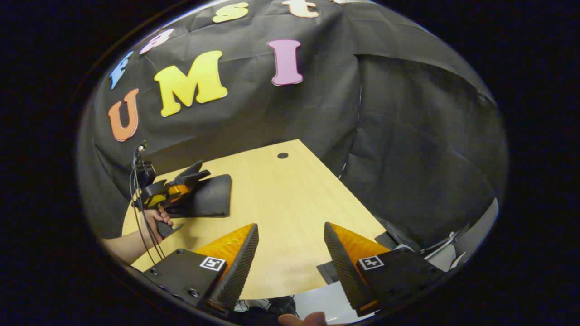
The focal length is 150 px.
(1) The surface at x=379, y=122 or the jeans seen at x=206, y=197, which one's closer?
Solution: the jeans seen at x=206, y=197
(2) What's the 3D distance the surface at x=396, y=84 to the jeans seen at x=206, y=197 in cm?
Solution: approximately 104.2 cm
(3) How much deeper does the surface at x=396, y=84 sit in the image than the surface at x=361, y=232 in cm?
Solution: approximately 13.4 cm
